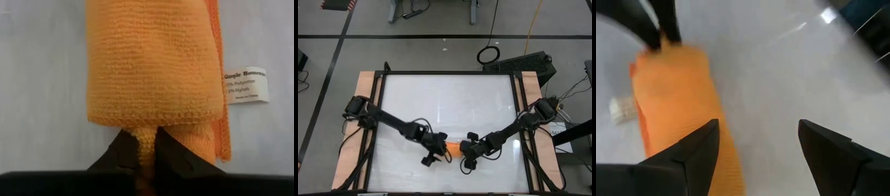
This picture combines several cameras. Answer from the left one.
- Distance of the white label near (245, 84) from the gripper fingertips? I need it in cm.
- I'd put it at 6.8 centimetres.
